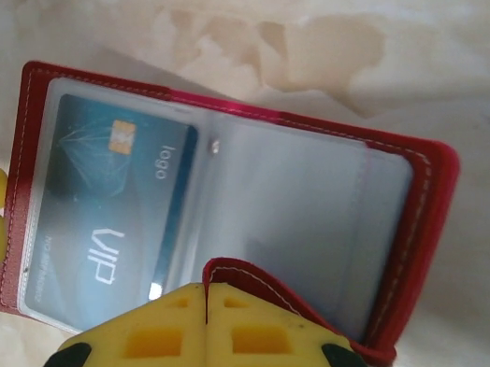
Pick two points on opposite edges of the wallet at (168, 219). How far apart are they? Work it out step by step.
Actual size ≈ 14.5 cm
Opposite edges: (7, 187), (426, 271)
Size in the image = sqrt((426 - 7)^2 + (271 - 187)^2) = 427 px
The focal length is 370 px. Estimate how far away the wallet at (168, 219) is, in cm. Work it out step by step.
Distance from the camera = focal length * actual size / size in the image = 370 * 14.5 / 427 = 12.6 cm
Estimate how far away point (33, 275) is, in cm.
14.2
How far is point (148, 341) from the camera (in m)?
0.071
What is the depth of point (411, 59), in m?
0.102
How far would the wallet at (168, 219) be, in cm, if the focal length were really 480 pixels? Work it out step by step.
Distance from the camera = focal length * actual size / size in the image = 480 * 14.5 / 427 = 16.3 cm
